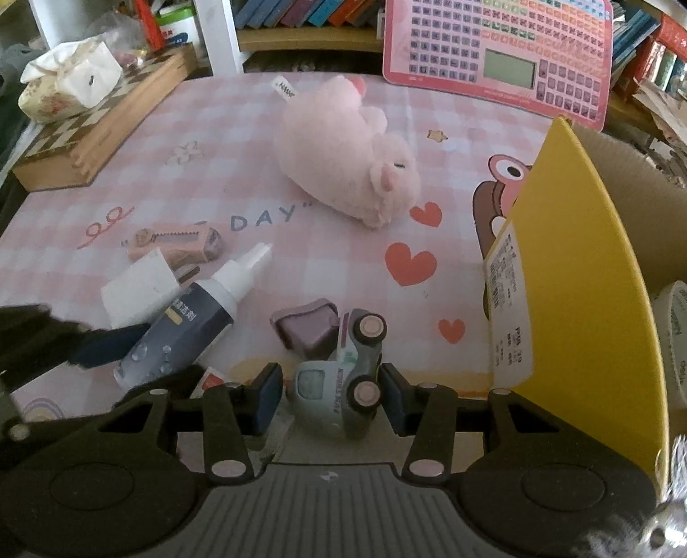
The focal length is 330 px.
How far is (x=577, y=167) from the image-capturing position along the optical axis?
0.106 metres

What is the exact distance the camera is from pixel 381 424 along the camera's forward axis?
6.45 inches

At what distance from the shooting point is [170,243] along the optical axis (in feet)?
0.687

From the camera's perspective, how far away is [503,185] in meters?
0.265

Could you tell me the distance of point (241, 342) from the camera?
0.188 m

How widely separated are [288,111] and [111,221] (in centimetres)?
18.3

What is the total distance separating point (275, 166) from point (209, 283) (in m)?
0.141

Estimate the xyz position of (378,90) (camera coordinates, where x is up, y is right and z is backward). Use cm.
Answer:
(21.9, 4.3, -34.8)

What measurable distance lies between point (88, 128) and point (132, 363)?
0.284m

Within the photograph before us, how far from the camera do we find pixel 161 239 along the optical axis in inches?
8.34

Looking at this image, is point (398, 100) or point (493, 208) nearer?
point (493, 208)

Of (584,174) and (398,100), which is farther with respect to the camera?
(398,100)

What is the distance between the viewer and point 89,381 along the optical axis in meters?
0.169

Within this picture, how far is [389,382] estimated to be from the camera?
11.8cm

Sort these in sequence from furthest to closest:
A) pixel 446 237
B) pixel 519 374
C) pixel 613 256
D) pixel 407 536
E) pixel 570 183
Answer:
pixel 446 237 → pixel 519 374 → pixel 570 183 → pixel 613 256 → pixel 407 536

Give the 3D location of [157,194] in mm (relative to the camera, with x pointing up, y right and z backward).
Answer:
(76, -162, -258)

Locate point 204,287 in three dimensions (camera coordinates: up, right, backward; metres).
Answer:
(-0.004, -0.074, -0.169)

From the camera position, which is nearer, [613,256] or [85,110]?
[613,256]

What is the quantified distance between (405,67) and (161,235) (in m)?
0.330

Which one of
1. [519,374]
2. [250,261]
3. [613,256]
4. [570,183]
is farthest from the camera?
[250,261]

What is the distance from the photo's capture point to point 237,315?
0.198 metres

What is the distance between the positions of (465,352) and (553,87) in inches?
14.98

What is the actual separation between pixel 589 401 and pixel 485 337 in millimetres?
107
